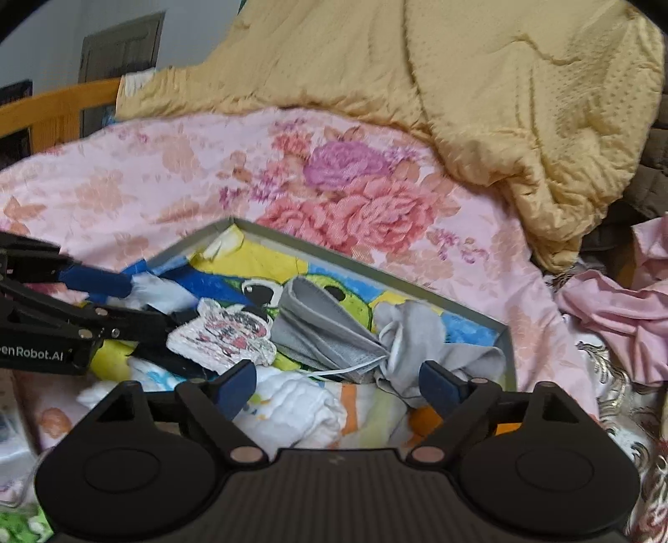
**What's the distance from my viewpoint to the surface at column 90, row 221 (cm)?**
26.6

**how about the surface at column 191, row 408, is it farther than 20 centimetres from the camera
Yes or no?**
No.

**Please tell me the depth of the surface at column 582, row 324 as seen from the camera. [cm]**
29.6

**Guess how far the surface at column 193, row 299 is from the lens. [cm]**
23.2

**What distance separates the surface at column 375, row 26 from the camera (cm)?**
53.0

